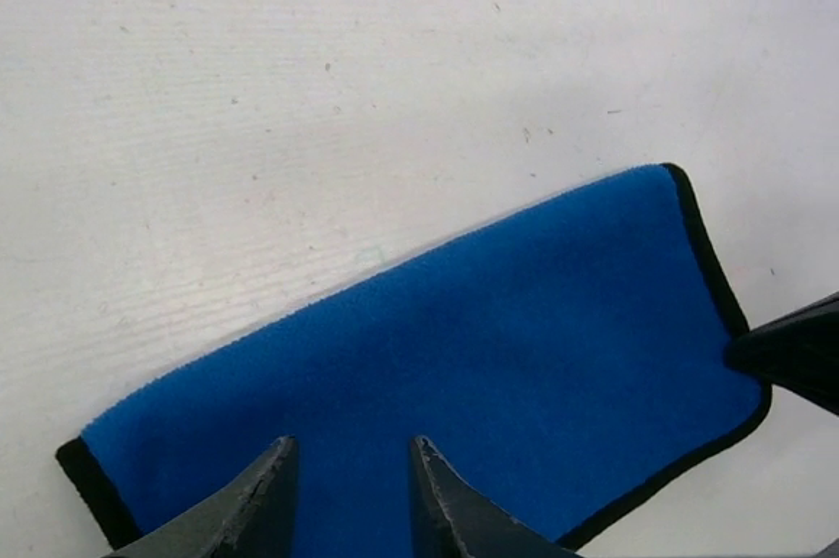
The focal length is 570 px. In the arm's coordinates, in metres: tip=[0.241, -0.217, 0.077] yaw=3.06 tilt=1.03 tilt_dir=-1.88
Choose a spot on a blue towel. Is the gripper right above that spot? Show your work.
Blue towel: at (551, 343)
Spot straight below the gripper: (295, 440)
Offset right in the picture ≈ 0.110 m
Offset up in the picture ≈ 0.043 m
Picture right, in the arm's axes = (cos(yaw), sin(yaw)) = (cos(3.06), sin(3.06)) = (-0.997, 0.082)
Picture up, in the arm's axes = (-sin(yaw), cos(yaw)) = (-0.082, -0.997)
Move = offset right × picture right + offset up × picture up = 0.110 × (-0.997, 0.082) + 0.043 × (-0.082, -0.997) = (-0.113, -0.034) m
Target = tip + move = (0.241, -0.217) + (-0.113, -0.034) = (0.128, -0.251) m
Distance to move = √((-0.113)² + (-0.034)²) = 0.118 m
Lined up (within 0.02 m)? 0.118 ≥ 0.02, so no
